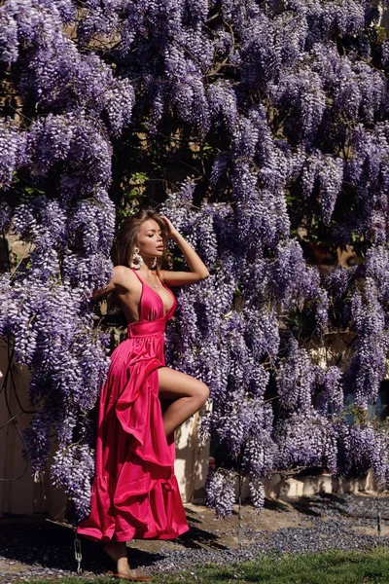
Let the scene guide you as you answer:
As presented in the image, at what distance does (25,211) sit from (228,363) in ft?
5.61

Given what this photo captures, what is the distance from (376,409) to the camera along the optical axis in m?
8.36

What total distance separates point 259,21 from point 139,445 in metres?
3.21

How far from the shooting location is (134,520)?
508cm

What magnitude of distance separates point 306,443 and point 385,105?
2756mm

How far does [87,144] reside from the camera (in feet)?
17.4

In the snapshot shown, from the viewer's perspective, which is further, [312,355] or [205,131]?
[312,355]

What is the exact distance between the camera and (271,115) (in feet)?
22.7

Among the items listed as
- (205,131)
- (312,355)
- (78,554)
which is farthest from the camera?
(312,355)

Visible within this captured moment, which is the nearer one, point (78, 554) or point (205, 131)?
point (78, 554)

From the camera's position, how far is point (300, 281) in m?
6.84

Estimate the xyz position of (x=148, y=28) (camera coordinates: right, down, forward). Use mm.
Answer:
(-296, -1686, 5945)

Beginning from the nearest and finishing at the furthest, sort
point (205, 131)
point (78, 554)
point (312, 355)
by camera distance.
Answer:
point (78, 554)
point (205, 131)
point (312, 355)

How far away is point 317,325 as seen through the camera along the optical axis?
716 cm

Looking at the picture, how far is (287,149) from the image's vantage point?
6.73m

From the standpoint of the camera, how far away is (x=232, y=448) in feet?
20.1

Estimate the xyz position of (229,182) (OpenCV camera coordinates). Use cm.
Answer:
(25, -78, 661)

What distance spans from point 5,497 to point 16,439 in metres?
0.38

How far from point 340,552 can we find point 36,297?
2512 millimetres

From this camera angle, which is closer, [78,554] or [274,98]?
[78,554]

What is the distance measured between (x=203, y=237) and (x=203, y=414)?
1372 millimetres

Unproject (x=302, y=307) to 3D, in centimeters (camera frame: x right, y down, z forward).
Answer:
(85, 12, 725)

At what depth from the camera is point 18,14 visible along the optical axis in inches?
201
